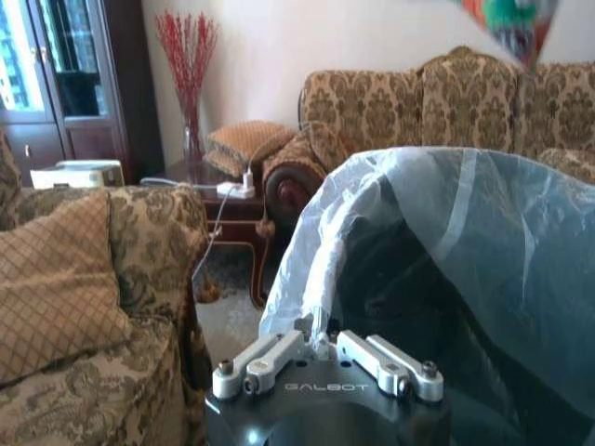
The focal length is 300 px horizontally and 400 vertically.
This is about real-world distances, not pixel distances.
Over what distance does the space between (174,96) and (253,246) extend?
1.276m

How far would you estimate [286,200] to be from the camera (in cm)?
137.8

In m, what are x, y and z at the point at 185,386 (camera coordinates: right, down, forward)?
(-0.395, 0.413, 1.006)

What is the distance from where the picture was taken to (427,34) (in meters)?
1.976

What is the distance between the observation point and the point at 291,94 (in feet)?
7.016

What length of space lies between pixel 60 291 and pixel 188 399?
1.496 ft

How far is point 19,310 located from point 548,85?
2.435 metres

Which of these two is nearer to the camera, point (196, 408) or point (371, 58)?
point (196, 408)

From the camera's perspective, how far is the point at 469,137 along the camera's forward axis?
1.766 meters

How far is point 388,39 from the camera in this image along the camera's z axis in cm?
200.5

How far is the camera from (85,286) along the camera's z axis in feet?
2.677

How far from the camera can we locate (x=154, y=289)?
3.011 ft

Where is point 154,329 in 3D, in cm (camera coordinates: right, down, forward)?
(-41.7, 22.6, 84.3)

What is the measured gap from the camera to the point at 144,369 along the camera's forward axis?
29.27 inches

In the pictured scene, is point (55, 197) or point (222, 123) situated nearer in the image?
point (55, 197)

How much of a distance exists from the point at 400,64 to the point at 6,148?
204.6cm

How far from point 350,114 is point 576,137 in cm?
126.7

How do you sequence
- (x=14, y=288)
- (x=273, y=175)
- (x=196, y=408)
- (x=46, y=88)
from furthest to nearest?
1. (x=46, y=88)
2. (x=273, y=175)
3. (x=196, y=408)
4. (x=14, y=288)

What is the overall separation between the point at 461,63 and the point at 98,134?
7.539 ft

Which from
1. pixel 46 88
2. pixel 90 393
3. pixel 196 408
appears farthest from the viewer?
pixel 46 88

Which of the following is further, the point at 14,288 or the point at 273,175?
the point at 273,175

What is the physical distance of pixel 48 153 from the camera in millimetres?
2018

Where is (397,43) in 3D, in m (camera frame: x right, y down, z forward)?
(0.633, -0.899, 2.004)
